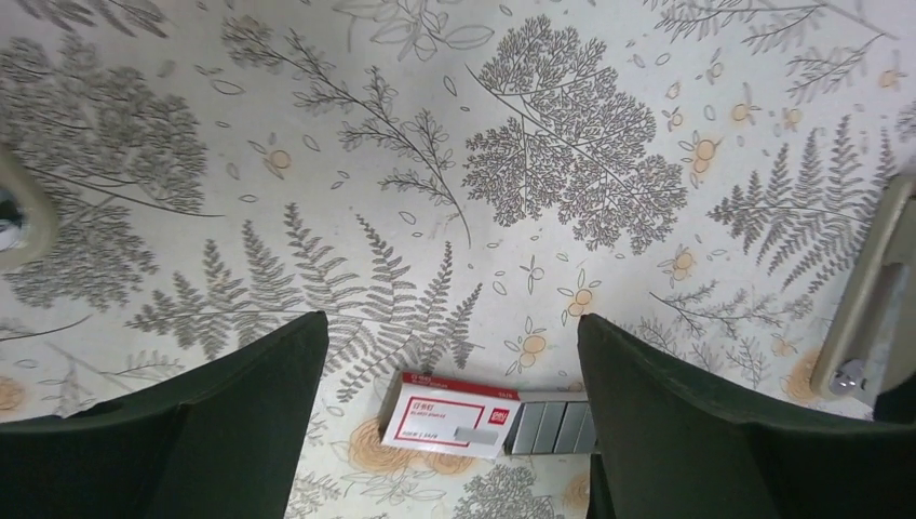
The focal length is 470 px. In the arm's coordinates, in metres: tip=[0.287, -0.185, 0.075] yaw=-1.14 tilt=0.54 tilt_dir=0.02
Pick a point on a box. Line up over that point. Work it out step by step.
Box: pixel (446, 415)
Going straight down, the gripper lands at: (418, 247)
Offset right in the picture ≈ 0.010 m
Offset up in the picture ≈ -0.087 m
Picture right, in the arm's axes = (cos(yaw), sin(yaw)) = (cos(-1.14), sin(-1.14)) = (0.418, -0.909)
Picture up, in the arm's axes = (-sin(yaw), cos(yaw)) = (0.909, 0.418)
Move = offset right × picture right + offset up × picture up = 0.010 × (0.418, -0.909) + (-0.087) × (0.909, 0.418) = (-0.075, -0.045) m
Goal = tip + move = (0.287, -0.185) + (-0.075, -0.045) = (0.212, -0.230) m
Distance to move = √((-0.075)² + (-0.045)²) = 0.087 m
Lined up before the move (within 0.02 m)? 0.087 ≥ 0.02, so no
